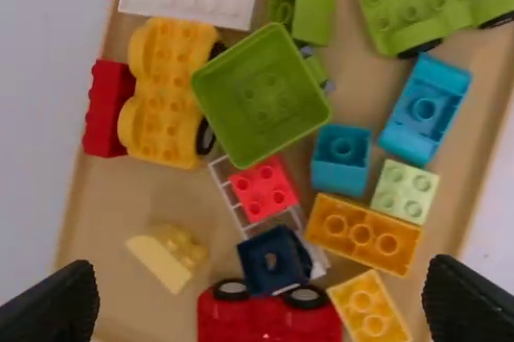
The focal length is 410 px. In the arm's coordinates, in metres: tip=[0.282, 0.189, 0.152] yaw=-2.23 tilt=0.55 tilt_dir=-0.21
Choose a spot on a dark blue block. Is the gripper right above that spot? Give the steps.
Dark blue block: at (274, 260)
Spot straight below the gripper: (329, 197)
Error right in the image ~ -0.033 m
Error up in the image ~ -0.038 m
Image right, in the arm's axes = (cos(yaw), sin(yaw)) = (cos(-2.23), sin(-2.23)) = (-0.612, -0.790)
Image up, in the arm's axes = (-sin(yaw), cos(yaw)) = (0.790, -0.612)
Move = error right * image right + error up * image up = -0.033 * (-0.612, -0.790) + (-0.038) * (0.790, -0.612) = (-0.010, 0.049) m
Target = tip + move = (0.282, 0.189) + (-0.010, 0.049) = (0.272, 0.238) m
Distance to move = sqrt((-0.010)**2 + 0.049**2) = 0.050 m
Lined up (within 0.02 m)? 0.050 >= 0.02, so no
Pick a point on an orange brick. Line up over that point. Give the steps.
Orange brick: at (365, 237)
Spot straight below the gripper: (329, 197)
Error right in the image ~ 0.021 m
Error up in the image ~ -0.024 m
Image right, in the arm's axes = (cos(yaw), sin(yaw)) = (cos(-2.23), sin(-2.23)) = (-0.612, -0.790)
Image up, in the arm's axes = (-sin(yaw), cos(yaw)) = (0.790, -0.612)
Move = error right * image right + error up * image up = 0.021 * (-0.612, -0.790) + (-0.024) * (0.790, -0.612) = (-0.032, -0.002) m
Target = tip + move = (0.282, 0.189) + (-0.032, -0.002) = (0.250, 0.187) m
Distance to move = sqrt((-0.032)**2 + (-0.002)**2) = 0.032 m
Already lined up (within 0.02 m)? 0.032 >= 0.02, so no
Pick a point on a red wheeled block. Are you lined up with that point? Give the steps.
Red wheeled block: at (272, 338)
Spot straight below the gripper: (329, 197)
Error right in the image ~ -0.037 m
Error up in the image ~ -0.092 m
Image right, in the arm's axes = (cos(yaw), sin(yaw)) = (cos(-2.23), sin(-2.23)) = (-0.612, -0.790)
Image up, in the arm's axes = (-sin(yaw), cos(yaw)) = (0.790, -0.612)
Move = error right * image right + error up * image up = -0.037 * (-0.612, -0.790) + (-0.092) * (0.790, -0.612) = (-0.050, 0.086) m
Target = tip + move = (0.282, 0.189) + (-0.050, 0.086) = (0.232, 0.275) m
Distance to move = sqrt((-0.050)**2 + 0.086**2) = 0.099 m
Lined up (within 0.02 m)? 0.099 >= 0.02, so no
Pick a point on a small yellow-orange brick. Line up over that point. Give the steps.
Small yellow-orange brick: at (368, 311)
Spot straight below the gripper: (329, 197)
Error right in the image ~ 0.022 m
Error up in the image ~ -0.070 m
Image right, in the arm's axes = (cos(yaw), sin(yaw)) = (cos(-2.23), sin(-2.23)) = (-0.612, -0.790)
Image up, in the arm's axes = (-sin(yaw), cos(yaw)) = (0.790, -0.612)
Move = error right * image right + error up * image up = 0.022 * (-0.612, -0.790) + (-0.070) * (0.790, -0.612) = (-0.069, 0.025) m
Target = tip + move = (0.282, 0.189) + (-0.069, 0.025) = (0.213, 0.214) m
Distance to move = sqrt((-0.069)**2 + 0.025**2) = 0.073 m
Already lined up (within 0.02 m)? 0.073 >= 0.02, so no
